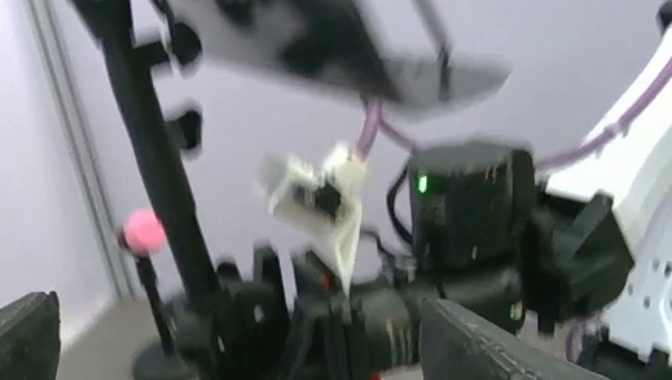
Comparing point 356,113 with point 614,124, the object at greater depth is point 356,113.
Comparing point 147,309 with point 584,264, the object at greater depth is point 147,309.
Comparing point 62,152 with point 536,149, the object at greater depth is point 62,152.
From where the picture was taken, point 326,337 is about 33.2 centimetres away.
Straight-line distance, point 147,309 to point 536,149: 61.5 centimetres.
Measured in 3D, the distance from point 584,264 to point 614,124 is 11.5 centimetres.
